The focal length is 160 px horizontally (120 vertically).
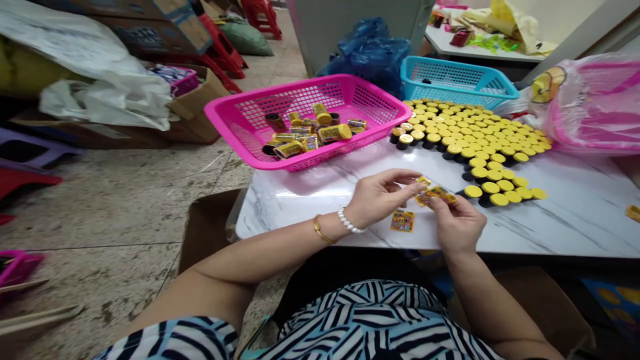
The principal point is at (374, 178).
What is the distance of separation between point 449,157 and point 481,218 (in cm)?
22.6

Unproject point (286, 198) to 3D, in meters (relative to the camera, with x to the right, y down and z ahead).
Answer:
(-0.171, 0.052, 0.312)

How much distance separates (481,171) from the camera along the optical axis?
345 mm

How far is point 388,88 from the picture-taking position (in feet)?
1.547

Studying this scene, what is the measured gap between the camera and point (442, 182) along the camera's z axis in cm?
36.9

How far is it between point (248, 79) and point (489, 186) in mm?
2293

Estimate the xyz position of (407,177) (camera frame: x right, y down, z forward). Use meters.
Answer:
(0.049, -0.002, 0.246)

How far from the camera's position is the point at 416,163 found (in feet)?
1.277

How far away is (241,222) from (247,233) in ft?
0.101

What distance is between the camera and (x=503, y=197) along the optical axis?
31.6cm

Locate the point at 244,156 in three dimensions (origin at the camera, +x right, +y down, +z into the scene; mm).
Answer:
(-203, -46, 251)

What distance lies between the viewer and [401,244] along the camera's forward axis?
28.8cm

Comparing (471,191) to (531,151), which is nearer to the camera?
(471,191)

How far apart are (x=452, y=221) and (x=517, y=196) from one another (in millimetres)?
199

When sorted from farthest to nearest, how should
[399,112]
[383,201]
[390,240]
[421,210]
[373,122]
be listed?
[373,122] > [399,112] > [421,210] > [390,240] > [383,201]

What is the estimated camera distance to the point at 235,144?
260mm

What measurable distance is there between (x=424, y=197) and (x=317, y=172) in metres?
0.231

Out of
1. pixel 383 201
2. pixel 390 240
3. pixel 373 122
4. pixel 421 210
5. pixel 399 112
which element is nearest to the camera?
pixel 383 201

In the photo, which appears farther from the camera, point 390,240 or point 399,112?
point 399,112

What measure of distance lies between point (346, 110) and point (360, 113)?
0.042 m

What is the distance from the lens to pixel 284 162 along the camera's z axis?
0.823ft

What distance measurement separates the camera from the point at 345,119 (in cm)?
44.5

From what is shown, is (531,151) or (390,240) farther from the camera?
(531,151)
